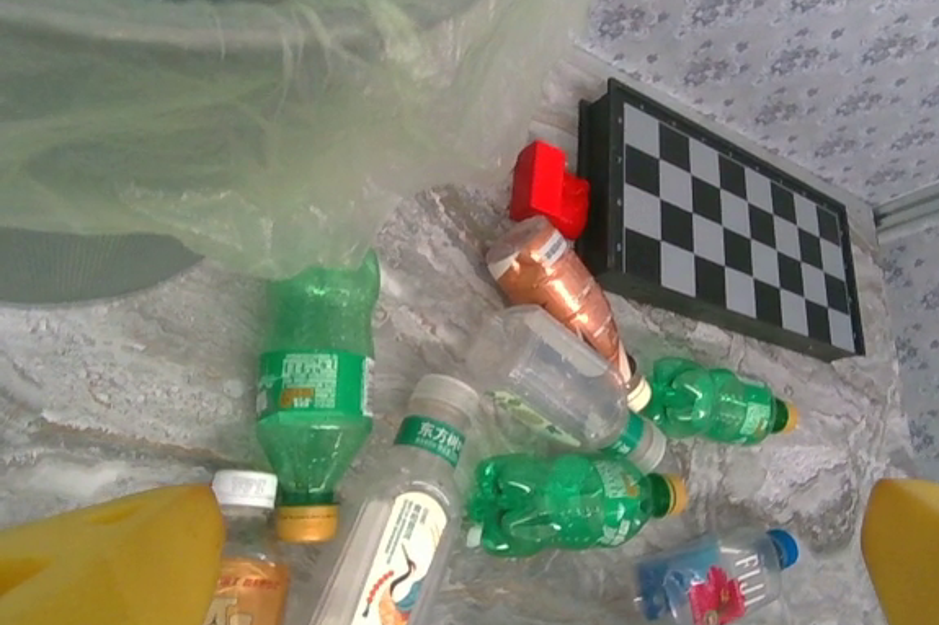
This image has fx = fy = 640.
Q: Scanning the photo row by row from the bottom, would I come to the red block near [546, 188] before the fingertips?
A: No.
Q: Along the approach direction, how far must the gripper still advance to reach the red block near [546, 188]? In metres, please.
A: 0.40 metres ahead.
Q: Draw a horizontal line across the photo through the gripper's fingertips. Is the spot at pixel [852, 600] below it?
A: Yes.
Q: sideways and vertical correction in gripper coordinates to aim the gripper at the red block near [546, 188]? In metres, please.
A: You'd move 0.01 metres to the right and 0.08 metres down.
